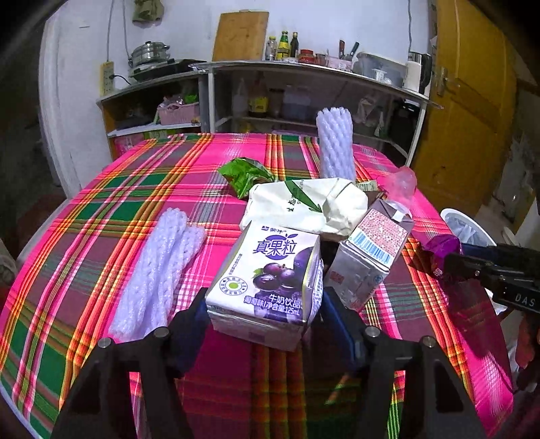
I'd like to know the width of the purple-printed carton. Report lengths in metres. 0.058 m.
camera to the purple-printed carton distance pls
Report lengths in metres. 0.103 m.
